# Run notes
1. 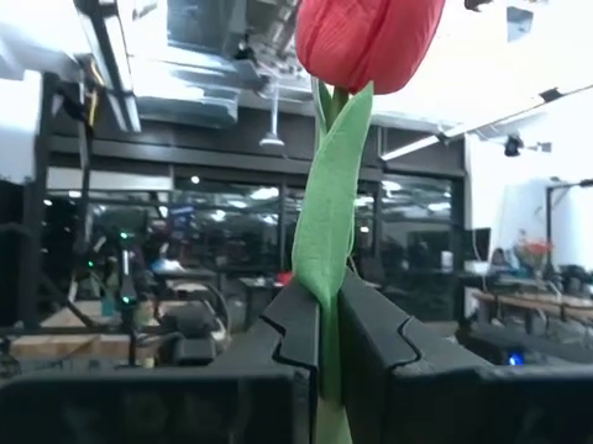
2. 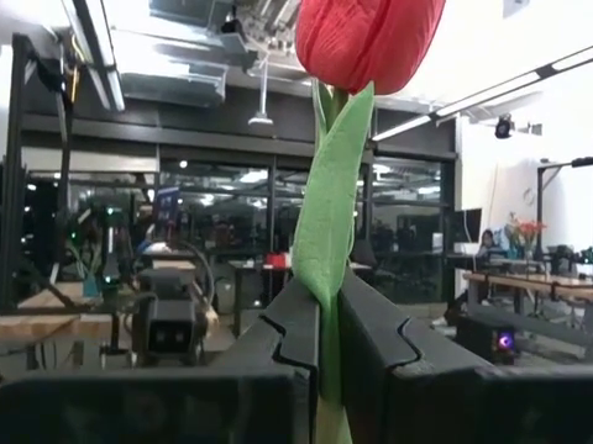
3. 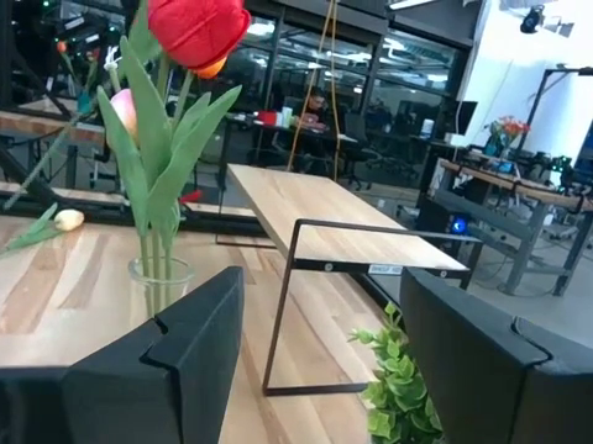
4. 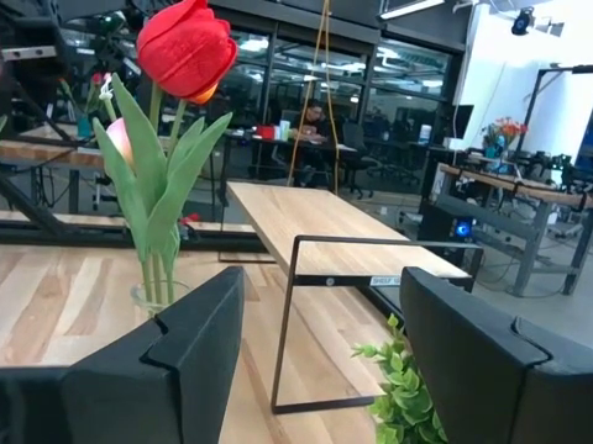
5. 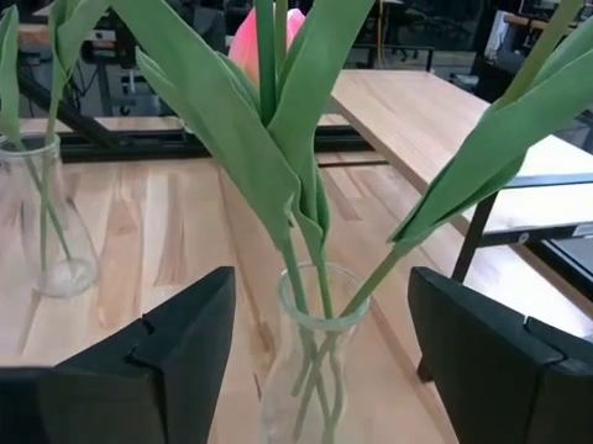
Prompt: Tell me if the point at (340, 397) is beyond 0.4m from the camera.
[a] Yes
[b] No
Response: b

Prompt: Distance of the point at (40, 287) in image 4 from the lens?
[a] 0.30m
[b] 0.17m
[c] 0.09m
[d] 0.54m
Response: d

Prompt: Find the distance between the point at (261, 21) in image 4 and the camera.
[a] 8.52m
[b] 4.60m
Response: b

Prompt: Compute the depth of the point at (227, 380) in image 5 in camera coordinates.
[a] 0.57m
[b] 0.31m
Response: b

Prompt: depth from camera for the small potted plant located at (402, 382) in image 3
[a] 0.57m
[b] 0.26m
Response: b

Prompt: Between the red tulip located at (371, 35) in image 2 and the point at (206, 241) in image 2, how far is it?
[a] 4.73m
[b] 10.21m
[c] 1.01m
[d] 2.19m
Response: a

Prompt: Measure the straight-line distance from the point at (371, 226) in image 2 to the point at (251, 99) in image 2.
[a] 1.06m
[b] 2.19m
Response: b

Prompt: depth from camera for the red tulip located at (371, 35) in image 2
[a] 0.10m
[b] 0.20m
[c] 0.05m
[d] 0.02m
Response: a

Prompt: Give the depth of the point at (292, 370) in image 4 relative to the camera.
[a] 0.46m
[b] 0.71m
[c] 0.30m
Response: a

